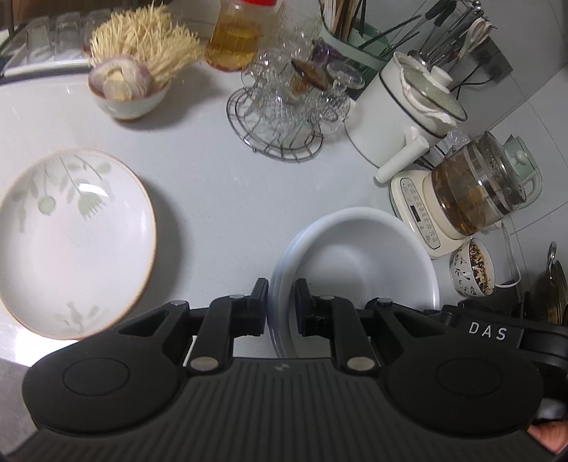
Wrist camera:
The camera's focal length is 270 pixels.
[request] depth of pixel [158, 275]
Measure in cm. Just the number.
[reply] 24.8
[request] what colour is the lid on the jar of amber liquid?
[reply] Red
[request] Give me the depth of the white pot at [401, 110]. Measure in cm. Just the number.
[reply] 36.7
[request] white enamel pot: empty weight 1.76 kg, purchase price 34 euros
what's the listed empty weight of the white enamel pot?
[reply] The white enamel pot's listed empty weight is 1.76 kg.
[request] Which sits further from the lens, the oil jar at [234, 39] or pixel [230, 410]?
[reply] oil jar at [234, 39]
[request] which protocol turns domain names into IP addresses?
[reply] DNS
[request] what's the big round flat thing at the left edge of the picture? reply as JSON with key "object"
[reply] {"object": "plate"}
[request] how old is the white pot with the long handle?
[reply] Can't tell from the photo
